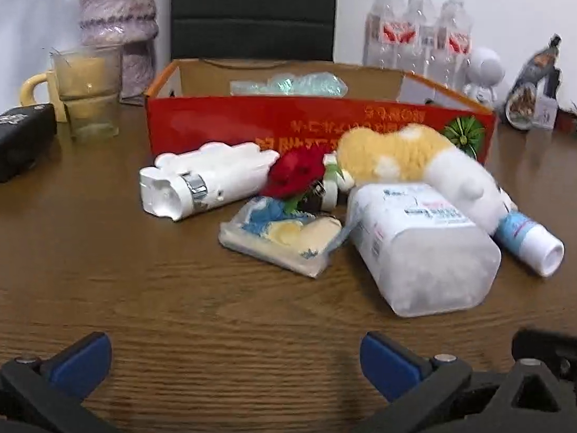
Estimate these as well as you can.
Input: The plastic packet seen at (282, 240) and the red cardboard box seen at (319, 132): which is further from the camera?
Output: The red cardboard box.
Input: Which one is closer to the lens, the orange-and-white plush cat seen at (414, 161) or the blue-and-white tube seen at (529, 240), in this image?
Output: The blue-and-white tube.
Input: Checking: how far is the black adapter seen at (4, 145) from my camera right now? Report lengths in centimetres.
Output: 31.9 centimetres.
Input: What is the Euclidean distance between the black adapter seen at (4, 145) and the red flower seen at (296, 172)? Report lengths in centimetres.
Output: 27.1 centimetres.
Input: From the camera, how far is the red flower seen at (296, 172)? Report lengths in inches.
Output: 10.1 inches.
